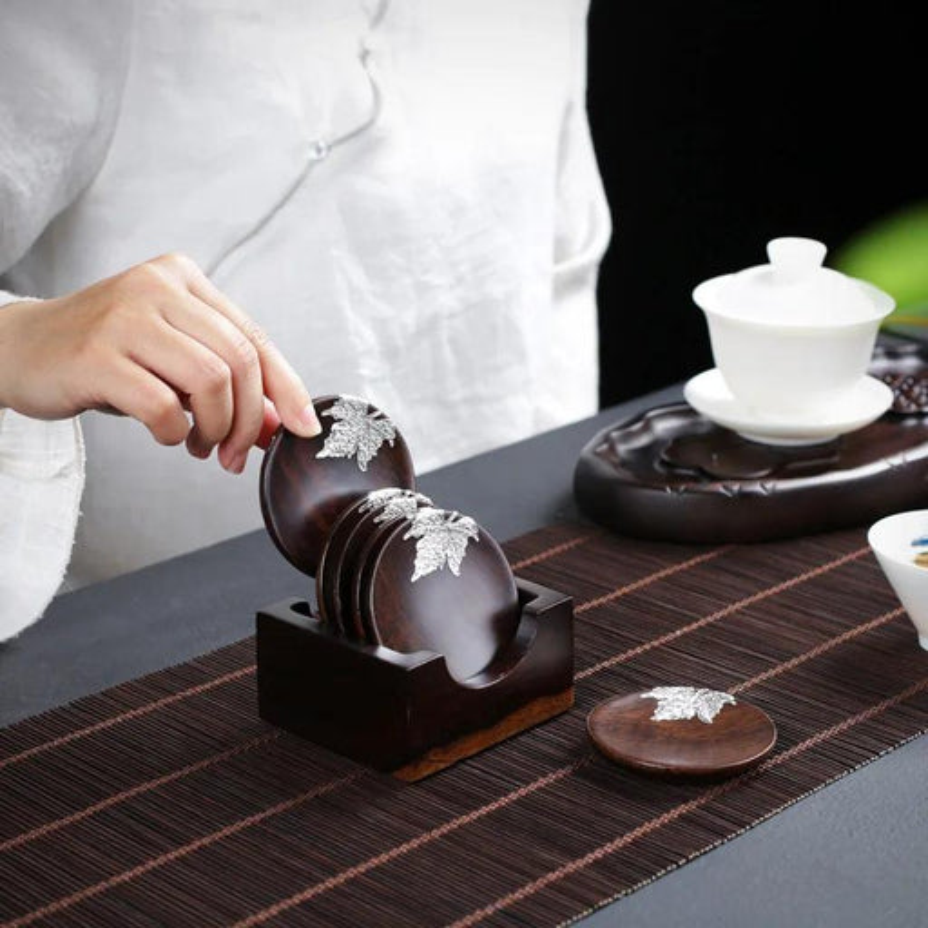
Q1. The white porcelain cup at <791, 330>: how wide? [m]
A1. roughly 0.087 meters

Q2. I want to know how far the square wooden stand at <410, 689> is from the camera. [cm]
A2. Estimated at 96.5 centimeters.

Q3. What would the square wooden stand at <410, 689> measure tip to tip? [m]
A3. That's around 0.122 meters.

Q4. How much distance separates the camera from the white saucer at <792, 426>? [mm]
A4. Estimated at 1205 millimeters.

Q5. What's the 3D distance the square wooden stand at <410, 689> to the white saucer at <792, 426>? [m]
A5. About 0.315 meters.

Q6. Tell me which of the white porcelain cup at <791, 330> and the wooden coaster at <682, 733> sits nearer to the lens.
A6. The wooden coaster.

